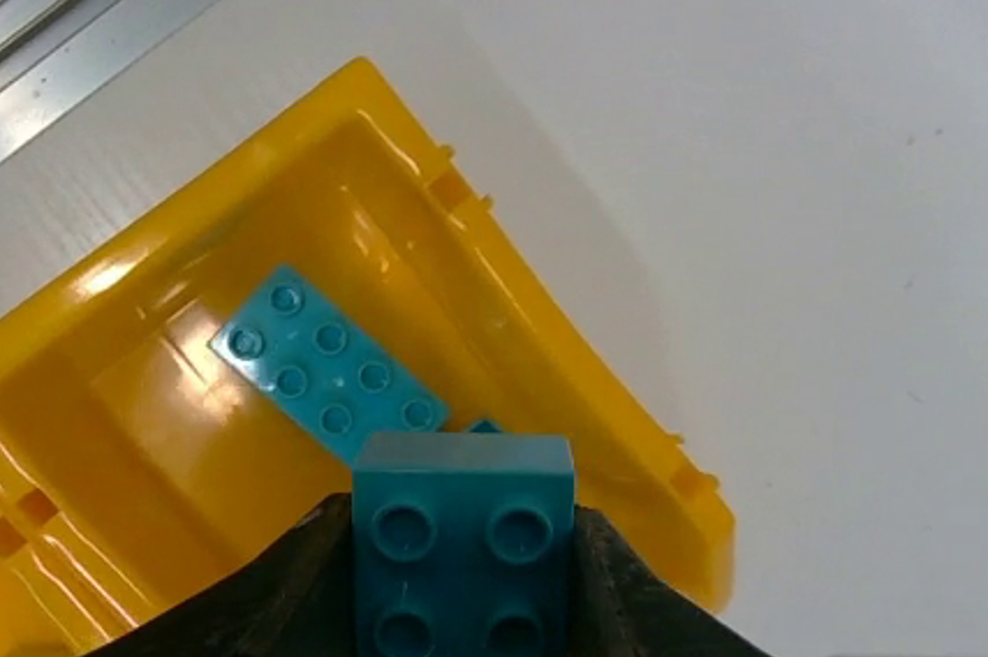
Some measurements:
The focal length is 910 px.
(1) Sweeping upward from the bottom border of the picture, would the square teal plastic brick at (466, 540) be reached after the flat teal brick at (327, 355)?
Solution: no
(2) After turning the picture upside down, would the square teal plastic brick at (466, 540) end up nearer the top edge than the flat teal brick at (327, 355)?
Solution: yes
